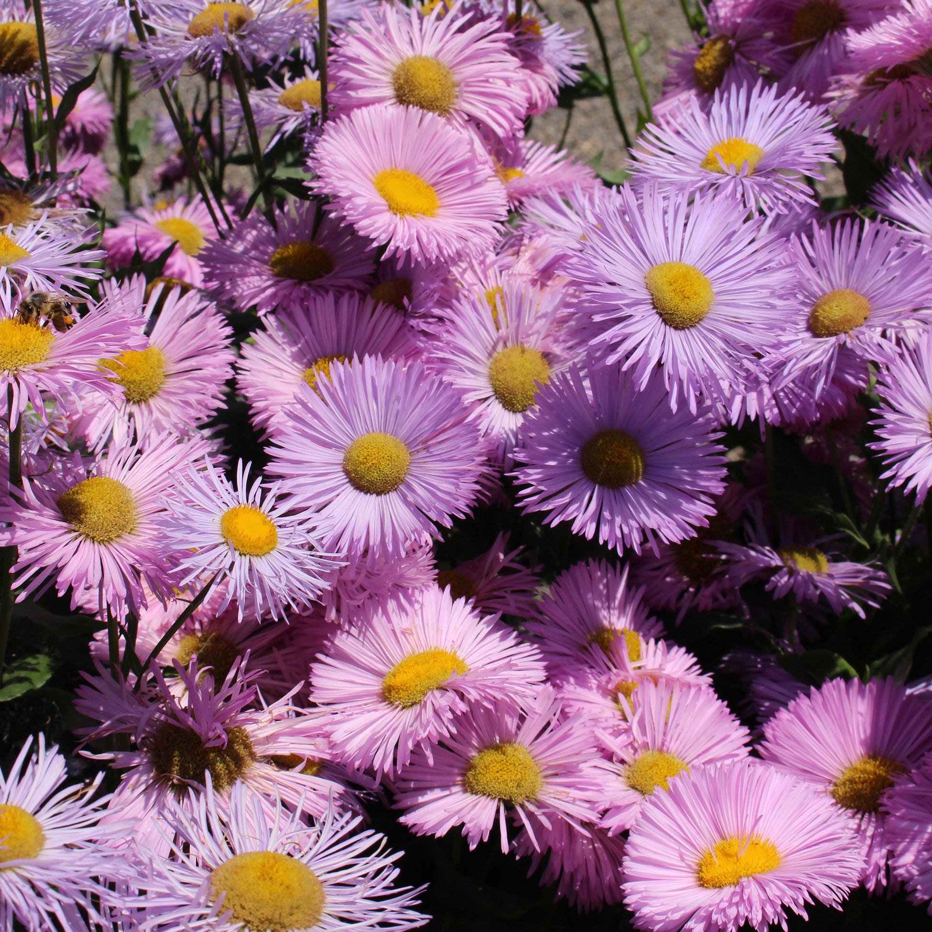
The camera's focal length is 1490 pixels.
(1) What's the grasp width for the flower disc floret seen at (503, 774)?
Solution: The true width of the flower disc floret seen at (503, 774) is 0.6 inches.
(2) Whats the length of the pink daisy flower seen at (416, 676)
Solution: The longest visible dimension of the pink daisy flower seen at (416, 676) is 1.8 inches.
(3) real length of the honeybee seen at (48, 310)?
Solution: Judging from the image, the honeybee seen at (48, 310) is about 0.4 inches long.
